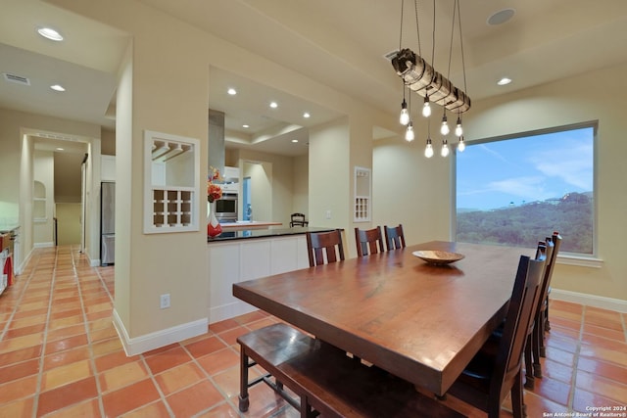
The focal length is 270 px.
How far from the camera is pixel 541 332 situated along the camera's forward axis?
2092 mm

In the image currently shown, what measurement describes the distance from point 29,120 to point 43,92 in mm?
1285

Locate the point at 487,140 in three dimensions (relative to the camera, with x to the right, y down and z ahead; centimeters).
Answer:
(269, -106, 417)

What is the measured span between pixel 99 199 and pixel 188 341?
4420 mm

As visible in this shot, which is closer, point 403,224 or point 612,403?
point 612,403

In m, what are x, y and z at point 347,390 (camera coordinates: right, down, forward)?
(0.14, 0.76, 1.13)

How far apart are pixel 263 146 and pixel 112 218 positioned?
3.59 meters

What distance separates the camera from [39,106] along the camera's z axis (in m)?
4.14

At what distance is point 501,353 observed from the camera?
1076mm

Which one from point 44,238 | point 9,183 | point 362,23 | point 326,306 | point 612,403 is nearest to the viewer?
point 326,306

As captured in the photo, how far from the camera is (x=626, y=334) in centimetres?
256

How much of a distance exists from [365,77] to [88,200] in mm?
6149

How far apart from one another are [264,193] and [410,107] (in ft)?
16.9

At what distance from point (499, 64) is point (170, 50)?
353 centimetres

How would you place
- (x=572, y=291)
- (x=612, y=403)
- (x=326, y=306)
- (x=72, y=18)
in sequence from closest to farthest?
1. (x=326, y=306)
2. (x=612, y=403)
3. (x=72, y=18)
4. (x=572, y=291)

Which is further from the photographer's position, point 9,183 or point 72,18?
point 9,183

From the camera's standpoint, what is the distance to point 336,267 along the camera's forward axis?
76.7 inches

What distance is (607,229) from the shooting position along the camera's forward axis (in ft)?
10.6

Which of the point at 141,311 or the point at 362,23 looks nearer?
the point at 141,311

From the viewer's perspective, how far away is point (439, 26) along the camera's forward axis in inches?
117

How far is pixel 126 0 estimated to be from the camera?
2.11 meters

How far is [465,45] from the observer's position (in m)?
3.27

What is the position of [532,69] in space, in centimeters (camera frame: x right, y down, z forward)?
(264, -168, 325)
